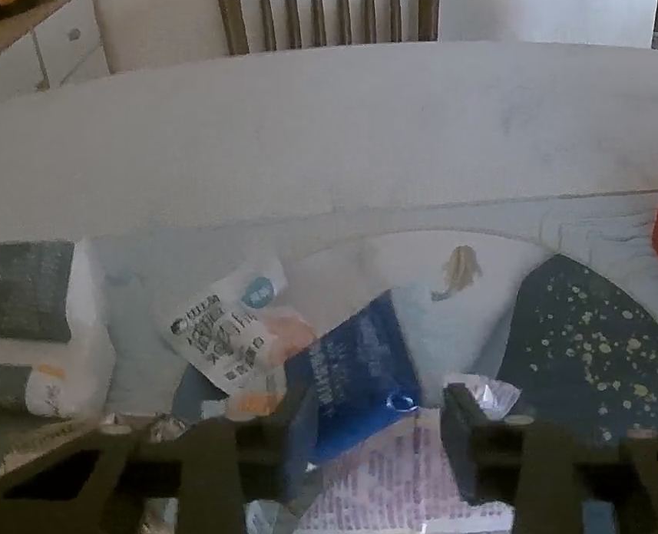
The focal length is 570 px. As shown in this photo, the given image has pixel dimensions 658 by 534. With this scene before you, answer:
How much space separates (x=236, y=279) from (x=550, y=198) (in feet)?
0.660

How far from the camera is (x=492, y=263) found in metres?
0.304

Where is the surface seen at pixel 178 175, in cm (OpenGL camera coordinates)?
(-11.1, 6.7, -40.7)

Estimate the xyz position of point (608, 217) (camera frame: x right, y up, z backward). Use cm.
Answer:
(17.3, 3.1, -32.4)

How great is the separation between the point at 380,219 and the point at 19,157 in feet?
1.154

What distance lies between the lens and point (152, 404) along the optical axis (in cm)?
25.5

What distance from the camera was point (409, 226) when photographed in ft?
1.099

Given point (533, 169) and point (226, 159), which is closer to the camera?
point (533, 169)

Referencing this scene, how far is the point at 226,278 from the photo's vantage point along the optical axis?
0.975ft

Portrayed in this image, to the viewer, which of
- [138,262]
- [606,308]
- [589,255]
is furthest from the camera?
[138,262]

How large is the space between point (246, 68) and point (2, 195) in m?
0.268

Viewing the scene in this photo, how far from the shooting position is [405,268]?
30.8 centimetres

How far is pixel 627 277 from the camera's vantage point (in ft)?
0.932

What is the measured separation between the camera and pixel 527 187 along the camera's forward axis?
0.354 metres

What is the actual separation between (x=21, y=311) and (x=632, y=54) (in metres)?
0.607

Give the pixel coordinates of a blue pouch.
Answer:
(361, 372)

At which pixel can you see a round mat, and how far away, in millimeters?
(594,351), 250 millimeters

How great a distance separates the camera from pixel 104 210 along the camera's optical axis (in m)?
0.382

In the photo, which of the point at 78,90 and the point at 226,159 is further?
the point at 78,90
